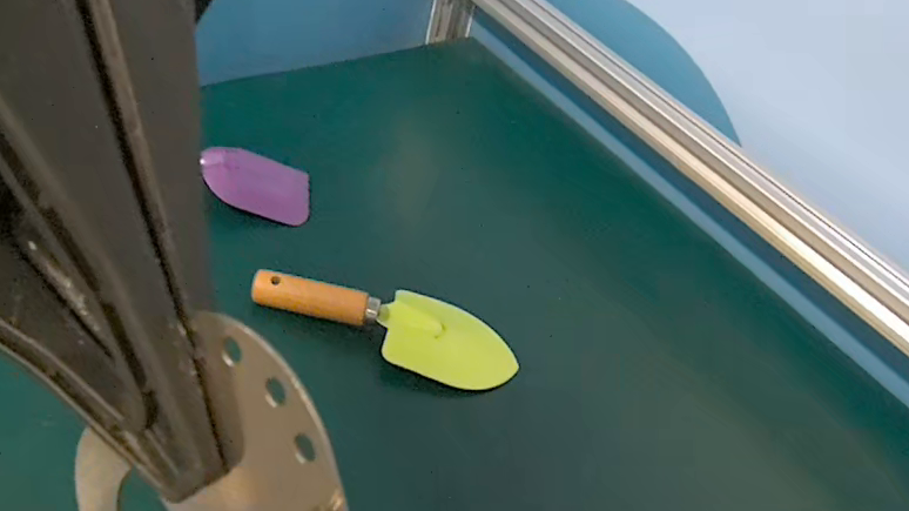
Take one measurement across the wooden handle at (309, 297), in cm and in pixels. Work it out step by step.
Actual size ≈ 8.0 cm
Edge pixels: (251, 284), (367, 310)
Size in pixels = √((367 - 251)² + (310 - 284)²) = 119 px
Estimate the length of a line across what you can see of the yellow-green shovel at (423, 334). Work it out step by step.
Actual size ≈ 18.6 cm
Edge pixels: (260, 270), (514, 371)
Size in pixels = √((514 - 260)² + (371 - 270)²) = 273 px
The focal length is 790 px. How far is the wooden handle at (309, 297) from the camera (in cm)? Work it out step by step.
Distance = focal length × actual size / size in pixels = 790 × 8.0 / 119 = 53.1 cm
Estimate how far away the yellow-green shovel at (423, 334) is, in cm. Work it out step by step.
Distance = focal length × actual size / size in pixels = 790 × 18.6 / 273 = 53.8 cm
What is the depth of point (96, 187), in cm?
12.0
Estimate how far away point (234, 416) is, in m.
0.134
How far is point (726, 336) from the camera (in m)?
0.603
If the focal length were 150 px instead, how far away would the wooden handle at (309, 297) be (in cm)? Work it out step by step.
Distance = focal length × actual size / size in pixels = 150 × 8.0 / 119 = 10.1 cm
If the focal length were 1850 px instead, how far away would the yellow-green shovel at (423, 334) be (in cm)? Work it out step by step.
Distance = focal length × actual size / size in pixels = 1850 × 18.6 / 273 = 126.0 cm
